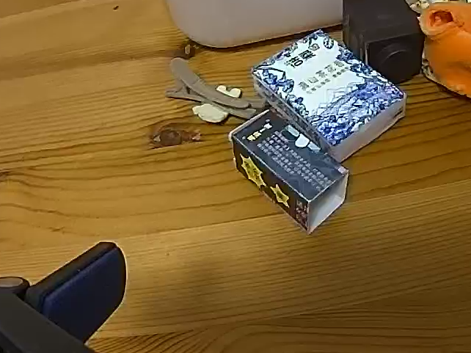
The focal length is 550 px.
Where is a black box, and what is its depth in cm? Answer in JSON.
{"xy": [288, 172], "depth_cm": 22.8}
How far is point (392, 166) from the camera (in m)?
0.257
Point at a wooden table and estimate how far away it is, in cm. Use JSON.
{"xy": [13, 93], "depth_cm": 30.2}
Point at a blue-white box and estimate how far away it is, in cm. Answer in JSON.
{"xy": [329, 91], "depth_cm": 25.9}
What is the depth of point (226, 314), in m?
0.212
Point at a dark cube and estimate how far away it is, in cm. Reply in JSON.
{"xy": [383, 31], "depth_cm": 27.4}
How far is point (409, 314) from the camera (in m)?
0.209
